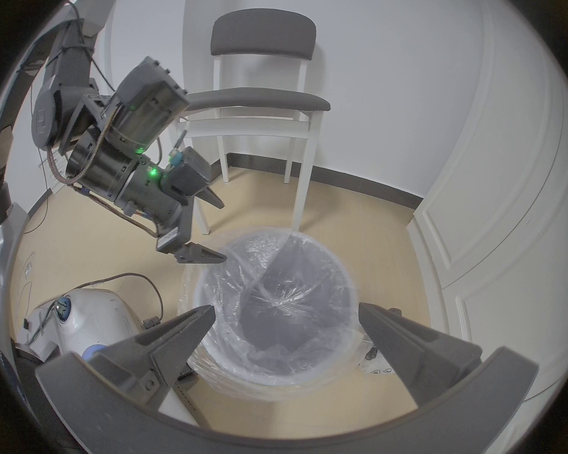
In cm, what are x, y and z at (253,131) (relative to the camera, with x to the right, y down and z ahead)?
(-6.8, -21.5, 31.5)

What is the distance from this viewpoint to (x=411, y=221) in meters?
0.655

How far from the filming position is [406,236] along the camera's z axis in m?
0.648

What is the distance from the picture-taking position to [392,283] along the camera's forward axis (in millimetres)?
473

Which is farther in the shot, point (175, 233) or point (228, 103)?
point (228, 103)

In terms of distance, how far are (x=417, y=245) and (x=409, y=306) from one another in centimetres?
30.5

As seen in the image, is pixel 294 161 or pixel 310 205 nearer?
pixel 310 205

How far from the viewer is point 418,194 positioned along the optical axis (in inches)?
29.60

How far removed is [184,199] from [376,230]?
73.8 centimetres

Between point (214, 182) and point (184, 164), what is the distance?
769 mm

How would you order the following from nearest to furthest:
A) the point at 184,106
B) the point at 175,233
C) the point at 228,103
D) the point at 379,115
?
the point at 184,106, the point at 175,233, the point at 228,103, the point at 379,115

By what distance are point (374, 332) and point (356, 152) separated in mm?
848

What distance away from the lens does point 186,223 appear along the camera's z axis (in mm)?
146

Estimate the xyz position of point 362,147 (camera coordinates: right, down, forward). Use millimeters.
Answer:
(395, -403, 691)

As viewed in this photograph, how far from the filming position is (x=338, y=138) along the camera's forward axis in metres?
0.696

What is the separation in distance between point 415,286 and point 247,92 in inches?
31.23

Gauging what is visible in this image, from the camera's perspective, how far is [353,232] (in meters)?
0.632

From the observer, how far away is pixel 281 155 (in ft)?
2.711

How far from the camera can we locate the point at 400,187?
763mm

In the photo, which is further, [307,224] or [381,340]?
[307,224]

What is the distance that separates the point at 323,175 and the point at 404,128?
0.490m

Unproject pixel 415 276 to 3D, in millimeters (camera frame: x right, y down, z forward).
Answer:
(525, 196, 492)

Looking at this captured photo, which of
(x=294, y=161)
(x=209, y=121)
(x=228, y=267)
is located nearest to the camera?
(x=228, y=267)
